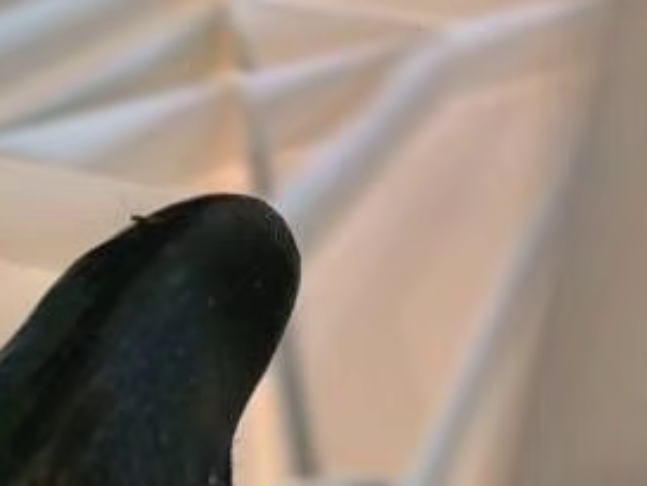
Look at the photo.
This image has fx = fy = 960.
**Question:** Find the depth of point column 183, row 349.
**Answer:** About 3.0 in

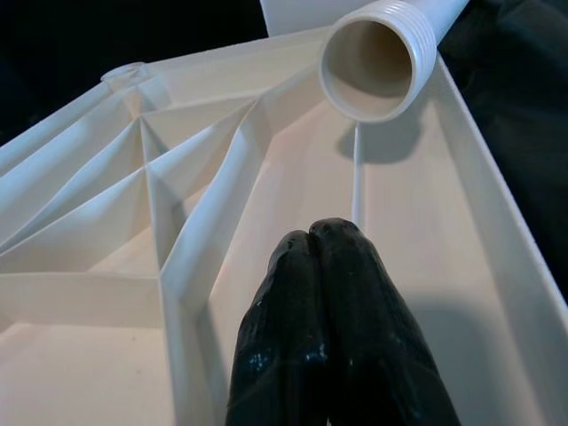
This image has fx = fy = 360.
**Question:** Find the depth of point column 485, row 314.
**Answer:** About 4.2 in

